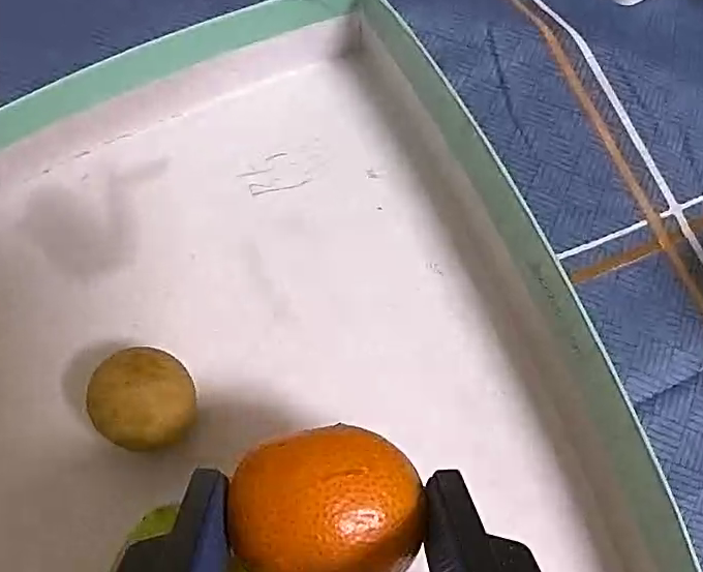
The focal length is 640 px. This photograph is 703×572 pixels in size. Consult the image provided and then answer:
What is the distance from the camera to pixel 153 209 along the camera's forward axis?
181 mm

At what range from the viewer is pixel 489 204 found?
0.160 meters

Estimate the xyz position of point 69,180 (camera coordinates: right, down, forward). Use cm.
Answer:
(-8.9, -3.5, 18.7)

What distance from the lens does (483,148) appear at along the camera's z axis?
15.4 centimetres

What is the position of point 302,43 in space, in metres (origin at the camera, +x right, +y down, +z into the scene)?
(-0.015, -0.077, 0.192)

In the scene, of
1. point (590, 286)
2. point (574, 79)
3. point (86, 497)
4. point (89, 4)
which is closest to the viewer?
point (86, 497)

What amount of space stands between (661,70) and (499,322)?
0.119 metres

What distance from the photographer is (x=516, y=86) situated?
194 millimetres

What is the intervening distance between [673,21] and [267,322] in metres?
0.195

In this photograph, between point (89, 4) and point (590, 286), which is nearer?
point (590, 286)

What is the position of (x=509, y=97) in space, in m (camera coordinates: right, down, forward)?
(0.051, -0.060, 0.193)

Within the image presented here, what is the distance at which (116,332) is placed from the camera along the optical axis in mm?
167

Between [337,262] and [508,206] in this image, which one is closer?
[508,206]

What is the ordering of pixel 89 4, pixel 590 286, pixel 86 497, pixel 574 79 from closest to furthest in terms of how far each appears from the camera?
1. pixel 86 497
2. pixel 590 286
3. pixel 574 79
4. pixel 89 4

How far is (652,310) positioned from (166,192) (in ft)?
0.480

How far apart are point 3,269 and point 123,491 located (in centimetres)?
8.1

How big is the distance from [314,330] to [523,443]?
61 millimetres

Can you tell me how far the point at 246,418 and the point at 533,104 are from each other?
13.0cm

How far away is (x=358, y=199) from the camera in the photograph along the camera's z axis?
18.0cm

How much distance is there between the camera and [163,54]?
0.175 meters

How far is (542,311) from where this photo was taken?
150 mm

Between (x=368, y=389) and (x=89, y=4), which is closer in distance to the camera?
(x=368, y=389)

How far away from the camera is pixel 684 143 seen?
187 mm
